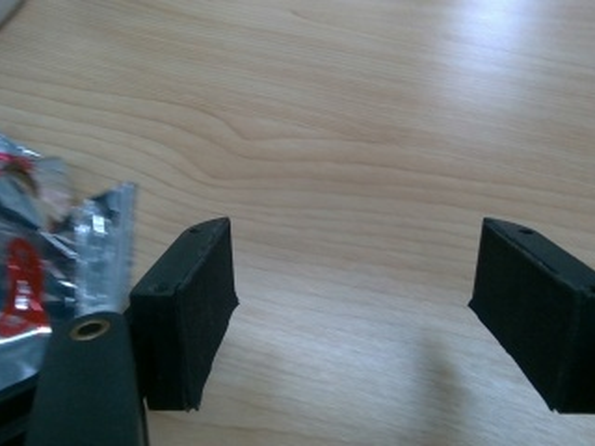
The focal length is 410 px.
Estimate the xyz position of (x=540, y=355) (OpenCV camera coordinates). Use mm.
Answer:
(44, 24, 71)

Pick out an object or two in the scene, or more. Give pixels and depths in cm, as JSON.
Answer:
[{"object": "wrapper", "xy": [0, 251], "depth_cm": 12.8}]

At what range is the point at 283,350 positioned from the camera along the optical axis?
12.5cm

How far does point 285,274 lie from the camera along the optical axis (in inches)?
5.53

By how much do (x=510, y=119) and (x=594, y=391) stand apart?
0.14 m

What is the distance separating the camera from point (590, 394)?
2.59 inches

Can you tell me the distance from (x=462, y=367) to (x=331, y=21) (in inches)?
7.88

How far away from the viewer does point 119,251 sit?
104mm

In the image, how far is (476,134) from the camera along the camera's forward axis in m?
0.17

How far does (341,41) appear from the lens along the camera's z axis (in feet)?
0.73

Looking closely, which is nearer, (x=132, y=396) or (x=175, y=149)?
(x=132, y=396)

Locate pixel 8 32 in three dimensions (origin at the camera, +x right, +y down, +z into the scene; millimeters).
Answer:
(-173, -114, 250)

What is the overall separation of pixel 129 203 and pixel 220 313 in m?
0.04

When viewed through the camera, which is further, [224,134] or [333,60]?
[333,60]

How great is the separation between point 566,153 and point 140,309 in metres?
0.17

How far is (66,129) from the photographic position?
0.635ft

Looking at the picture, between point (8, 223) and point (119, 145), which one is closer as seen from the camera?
point (8, 223)

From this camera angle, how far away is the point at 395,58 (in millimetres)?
209
